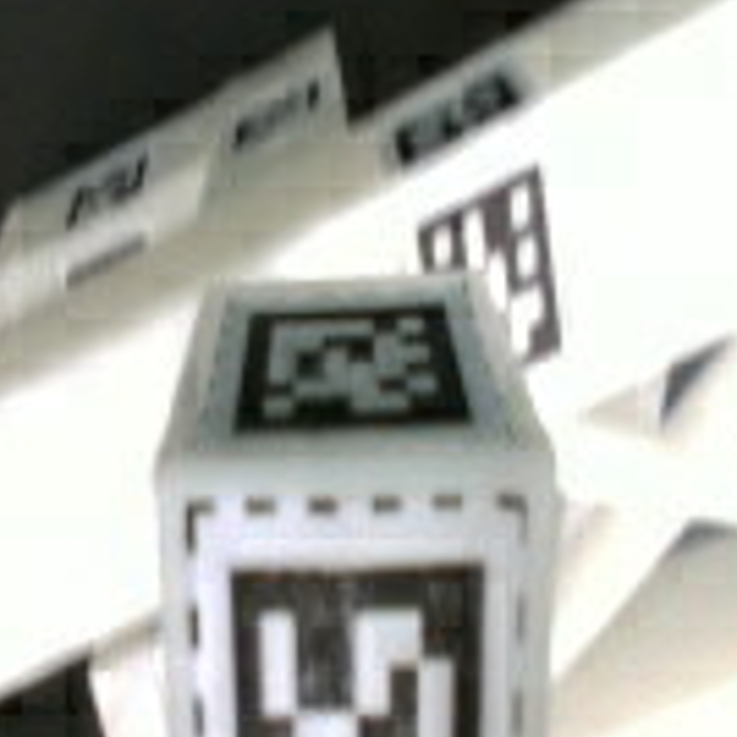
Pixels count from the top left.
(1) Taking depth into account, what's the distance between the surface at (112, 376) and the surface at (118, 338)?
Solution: 4 millimetres
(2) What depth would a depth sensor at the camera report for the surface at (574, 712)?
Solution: 166 millimetres
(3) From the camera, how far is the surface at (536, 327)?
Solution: 141 millimetres
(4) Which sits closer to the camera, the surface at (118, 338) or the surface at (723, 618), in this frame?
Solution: the surface at (118, 338)
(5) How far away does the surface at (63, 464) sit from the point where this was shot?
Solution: 139 millimetres
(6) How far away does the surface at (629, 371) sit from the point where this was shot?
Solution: 144 millimetres
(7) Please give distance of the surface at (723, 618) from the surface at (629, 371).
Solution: 46 millimetres
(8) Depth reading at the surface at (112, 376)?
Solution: 137 millimetres
